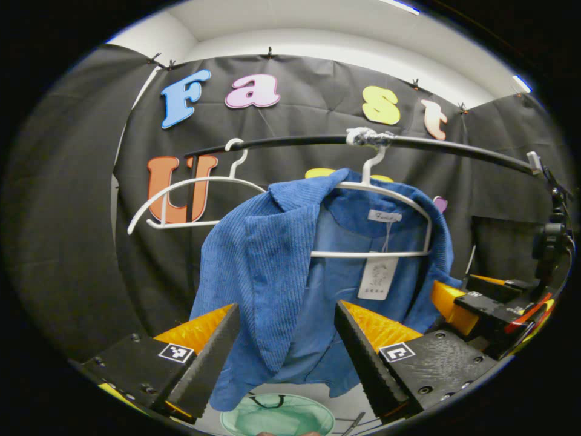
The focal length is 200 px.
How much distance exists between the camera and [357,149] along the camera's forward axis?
24.75 inches

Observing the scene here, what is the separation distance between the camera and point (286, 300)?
0.174m

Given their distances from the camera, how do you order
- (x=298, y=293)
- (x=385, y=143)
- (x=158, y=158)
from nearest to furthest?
(x=298, y=293) < (x=385, y=143) < (x=158, y=158)

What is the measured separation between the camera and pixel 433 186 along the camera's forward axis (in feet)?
1.995

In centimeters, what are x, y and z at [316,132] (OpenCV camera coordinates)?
(9.2, -34.1, 61.4)

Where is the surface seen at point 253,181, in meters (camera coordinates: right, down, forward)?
(-0.121, -0.136, 0.612)

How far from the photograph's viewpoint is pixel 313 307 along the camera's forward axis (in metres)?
0.233

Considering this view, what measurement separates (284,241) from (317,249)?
0.198 feet

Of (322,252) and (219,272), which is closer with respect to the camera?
(219,272)

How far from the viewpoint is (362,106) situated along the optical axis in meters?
0.615

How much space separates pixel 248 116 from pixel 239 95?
0.420 feet

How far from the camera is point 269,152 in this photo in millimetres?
607

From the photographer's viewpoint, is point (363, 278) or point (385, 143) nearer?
point (385, 143)

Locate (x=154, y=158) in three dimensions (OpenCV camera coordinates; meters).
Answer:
(-0.522, -0.259, 0.573)

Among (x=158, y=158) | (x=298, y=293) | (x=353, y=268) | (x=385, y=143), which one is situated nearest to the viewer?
(x=298, y=293)

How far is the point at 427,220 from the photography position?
23.1 centimetres

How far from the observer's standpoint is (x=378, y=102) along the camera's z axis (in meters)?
0.613

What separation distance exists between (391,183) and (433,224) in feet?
0.305

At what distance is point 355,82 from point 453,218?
0.793 meters

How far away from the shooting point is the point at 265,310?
17.9 cm

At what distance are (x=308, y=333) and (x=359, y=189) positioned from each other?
251 mm

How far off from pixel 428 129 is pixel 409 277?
30.93 inches

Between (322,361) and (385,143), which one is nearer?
(385,143)
